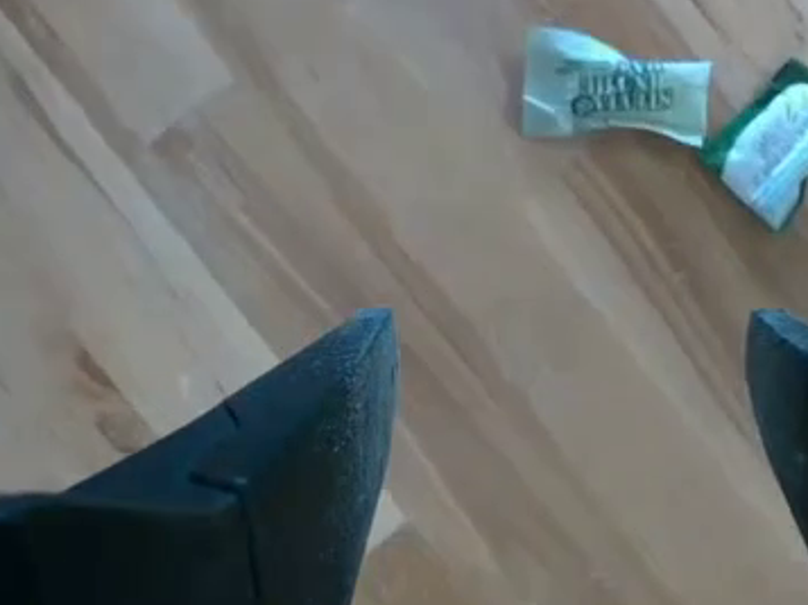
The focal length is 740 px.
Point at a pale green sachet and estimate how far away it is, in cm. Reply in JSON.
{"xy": [594, 91], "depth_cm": 23.4}
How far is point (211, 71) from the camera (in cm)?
23.3
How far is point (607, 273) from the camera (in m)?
0.238
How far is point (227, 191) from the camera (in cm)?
23.2
